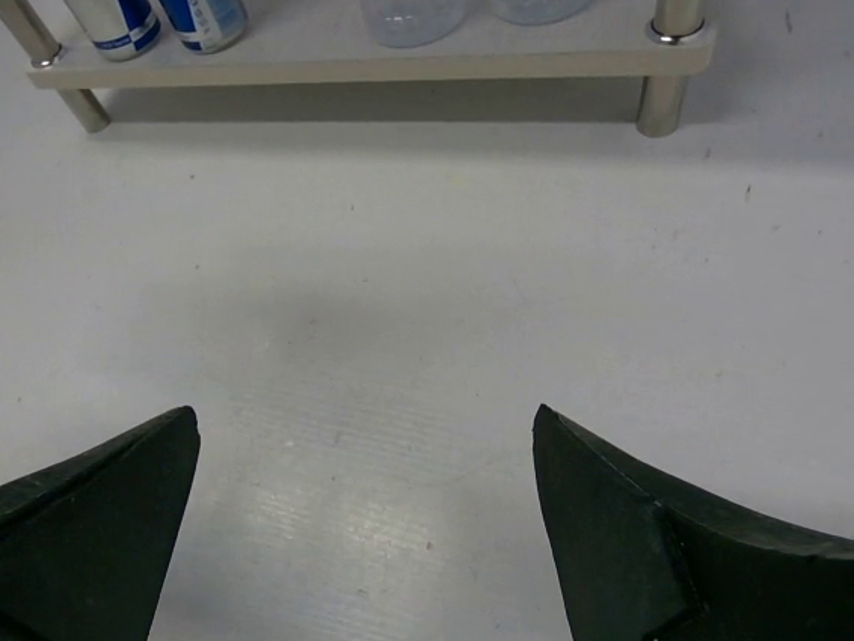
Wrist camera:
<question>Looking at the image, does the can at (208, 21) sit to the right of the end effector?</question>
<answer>no</answer>
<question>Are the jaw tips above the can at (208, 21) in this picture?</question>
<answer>no</answer>
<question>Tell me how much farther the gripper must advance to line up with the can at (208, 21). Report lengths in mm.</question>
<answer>approximately 350mm</answer>
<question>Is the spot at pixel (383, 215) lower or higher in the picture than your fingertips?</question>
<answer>higher</answer>
